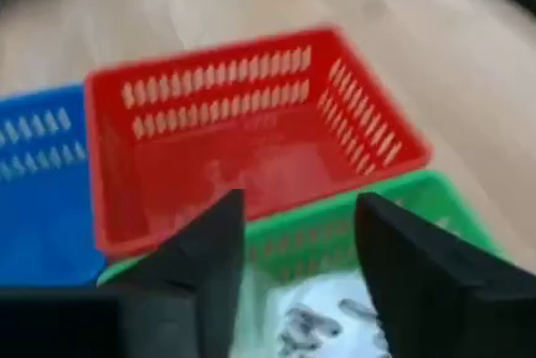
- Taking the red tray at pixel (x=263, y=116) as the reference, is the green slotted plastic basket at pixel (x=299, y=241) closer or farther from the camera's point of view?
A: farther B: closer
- B
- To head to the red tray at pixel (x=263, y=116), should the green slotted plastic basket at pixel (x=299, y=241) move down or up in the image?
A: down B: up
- B
